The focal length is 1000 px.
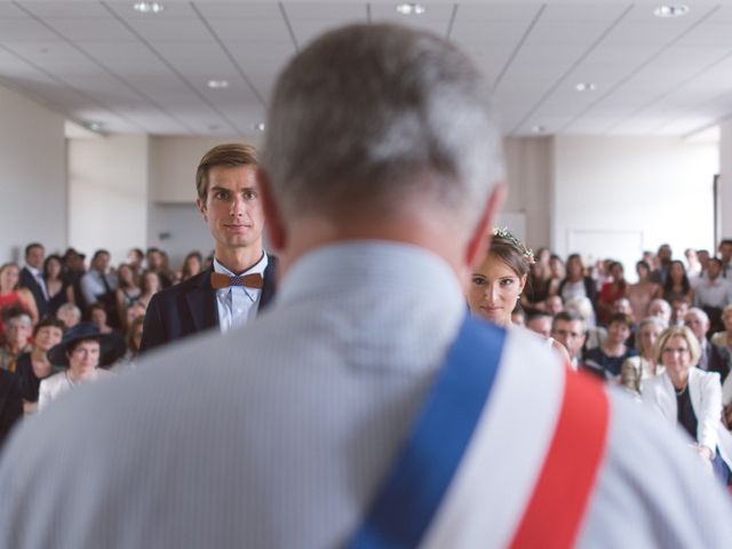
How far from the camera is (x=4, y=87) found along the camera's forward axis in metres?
12.3

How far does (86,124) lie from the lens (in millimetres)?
15562

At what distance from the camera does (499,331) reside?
0.80 meters

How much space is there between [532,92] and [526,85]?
0.53 metres

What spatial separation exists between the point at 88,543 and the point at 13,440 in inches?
3.9

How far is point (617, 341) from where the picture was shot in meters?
7.37

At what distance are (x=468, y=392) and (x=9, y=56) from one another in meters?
11.0

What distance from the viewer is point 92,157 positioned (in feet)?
56.1

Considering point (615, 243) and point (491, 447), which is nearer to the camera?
point (491, 447)

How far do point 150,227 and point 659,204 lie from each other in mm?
8747

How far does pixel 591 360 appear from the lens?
7418 mm

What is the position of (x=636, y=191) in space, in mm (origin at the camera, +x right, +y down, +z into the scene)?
(4614, -1415, 17031)

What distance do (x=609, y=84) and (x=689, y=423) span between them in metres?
7.26

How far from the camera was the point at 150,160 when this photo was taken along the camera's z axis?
17328mm

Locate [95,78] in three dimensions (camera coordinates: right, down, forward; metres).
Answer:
(-3.21, -2.33, 11.84)

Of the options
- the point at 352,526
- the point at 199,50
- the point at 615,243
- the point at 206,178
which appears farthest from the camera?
the point at 615,243

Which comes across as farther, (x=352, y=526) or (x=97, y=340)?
(x=97, y=340)

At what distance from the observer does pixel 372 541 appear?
2.32ft

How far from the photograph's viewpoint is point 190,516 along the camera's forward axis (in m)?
0.71

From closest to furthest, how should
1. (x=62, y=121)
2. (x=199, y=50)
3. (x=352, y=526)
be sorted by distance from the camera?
1. (x=352, y=526)
2. (x=199, y=50)
3. (x=62, y=121)

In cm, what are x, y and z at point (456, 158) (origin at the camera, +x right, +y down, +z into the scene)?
(7, -9, 79)

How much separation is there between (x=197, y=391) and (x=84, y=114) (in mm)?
14844

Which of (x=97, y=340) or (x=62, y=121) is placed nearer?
(x=97, y=340)
